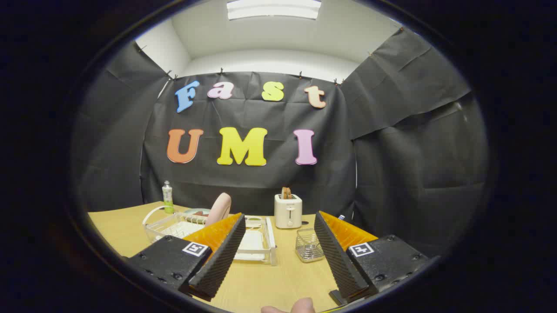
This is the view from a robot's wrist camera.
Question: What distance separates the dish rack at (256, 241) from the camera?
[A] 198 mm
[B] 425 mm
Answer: [B] 425 mm

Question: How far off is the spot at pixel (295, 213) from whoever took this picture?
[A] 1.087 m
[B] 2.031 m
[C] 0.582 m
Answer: [C] 0.582 m

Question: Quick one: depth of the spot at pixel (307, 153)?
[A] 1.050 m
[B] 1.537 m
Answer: [A] 1.050 m

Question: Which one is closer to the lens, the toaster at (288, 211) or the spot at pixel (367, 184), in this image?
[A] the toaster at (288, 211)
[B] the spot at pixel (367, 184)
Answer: [A] the toaster at (288, 211)

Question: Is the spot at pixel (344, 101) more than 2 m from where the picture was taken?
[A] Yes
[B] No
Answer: [B] No

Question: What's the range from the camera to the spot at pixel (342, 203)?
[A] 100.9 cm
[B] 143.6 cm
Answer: [A] 100.9 cm

